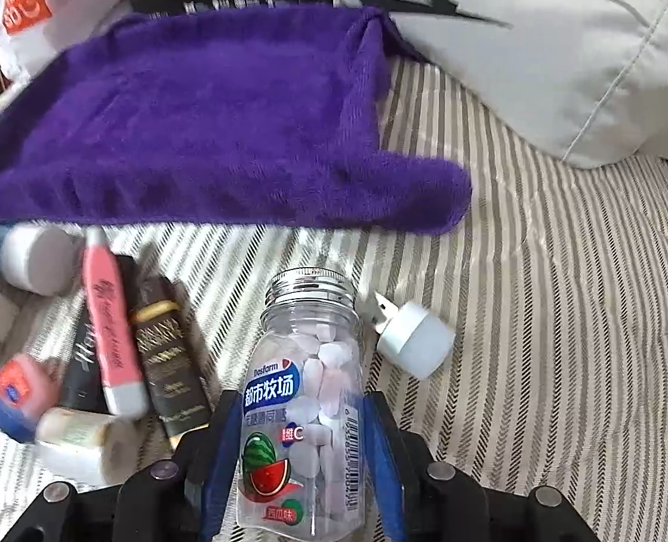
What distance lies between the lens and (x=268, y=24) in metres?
0.25

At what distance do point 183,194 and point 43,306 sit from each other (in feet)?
0.33

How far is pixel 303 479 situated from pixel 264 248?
0.343ft

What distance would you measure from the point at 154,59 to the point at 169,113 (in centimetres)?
11.4

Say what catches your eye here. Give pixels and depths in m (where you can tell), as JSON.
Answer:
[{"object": "white plug night light", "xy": [415, 338], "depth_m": 0.121}, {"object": "pink pen", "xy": [111, 332], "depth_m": 0.124}, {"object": "purple towel", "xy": [200, 123], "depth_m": 0.208}, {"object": "tape roll", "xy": [81, 439], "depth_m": 0.090}, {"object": "dark box", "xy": [171, 362], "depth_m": 0.126}, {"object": "clear candy bottle", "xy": [305, 421]}]

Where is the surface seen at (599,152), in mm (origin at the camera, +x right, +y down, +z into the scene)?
(172, -81, 183)

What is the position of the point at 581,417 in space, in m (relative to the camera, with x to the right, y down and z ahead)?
(0.108, 0.058, 0.122)

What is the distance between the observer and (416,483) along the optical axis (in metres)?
0.07

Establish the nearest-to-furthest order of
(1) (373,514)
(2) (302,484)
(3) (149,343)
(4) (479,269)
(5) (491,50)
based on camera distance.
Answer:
(2) (302,484) → (1) (373,514) → (3) (149,343) → (4) (479,269) → (5) (491,50)

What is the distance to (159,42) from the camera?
26.7 centimetres

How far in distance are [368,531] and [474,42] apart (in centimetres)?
26.2

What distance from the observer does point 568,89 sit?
15.6 cm

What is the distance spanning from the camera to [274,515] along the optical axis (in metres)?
0.08

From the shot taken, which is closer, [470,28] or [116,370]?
[116,370]

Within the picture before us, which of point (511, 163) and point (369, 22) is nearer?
point (511, 163)

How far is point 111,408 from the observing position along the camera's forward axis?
11.2 cm

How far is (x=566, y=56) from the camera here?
14.3 centimetres

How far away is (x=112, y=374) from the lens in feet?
0.38
